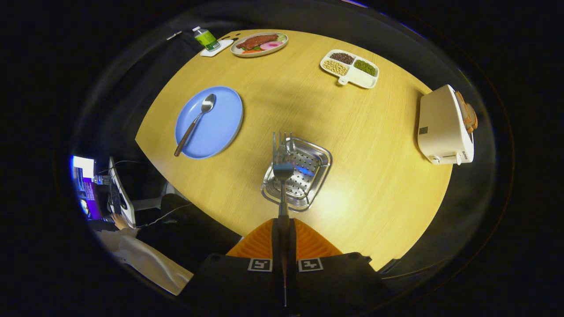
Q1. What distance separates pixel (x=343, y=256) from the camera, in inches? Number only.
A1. 2.5

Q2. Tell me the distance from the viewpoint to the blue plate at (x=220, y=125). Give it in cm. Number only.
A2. 29.8

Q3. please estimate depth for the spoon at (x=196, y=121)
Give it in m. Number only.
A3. 0.292

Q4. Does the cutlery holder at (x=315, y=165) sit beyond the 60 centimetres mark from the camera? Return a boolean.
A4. false

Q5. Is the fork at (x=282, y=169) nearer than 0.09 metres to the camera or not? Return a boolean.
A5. false

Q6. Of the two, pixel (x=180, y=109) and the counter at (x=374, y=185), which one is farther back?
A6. pixel (x=180, y=109)

